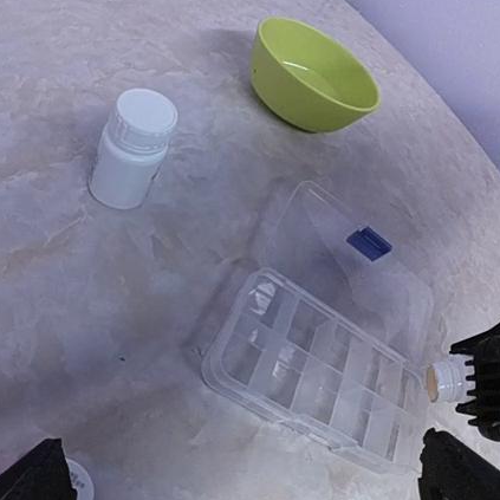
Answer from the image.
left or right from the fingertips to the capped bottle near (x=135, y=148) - Left.
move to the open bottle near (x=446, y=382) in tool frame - Right by 0.109 metres, then down by 0.060 metres, then forward by 0.085 metres.
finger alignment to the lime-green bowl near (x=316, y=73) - Right by 0.069 metres, then up by 0.083 metres.
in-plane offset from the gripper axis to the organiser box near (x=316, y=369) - Right by 0.040 metres, then down by 0.062 metres.
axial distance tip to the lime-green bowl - 0.324 metres.
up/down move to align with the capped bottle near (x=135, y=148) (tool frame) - Up by 0.053 metres.
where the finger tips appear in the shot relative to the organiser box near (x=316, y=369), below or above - Below.
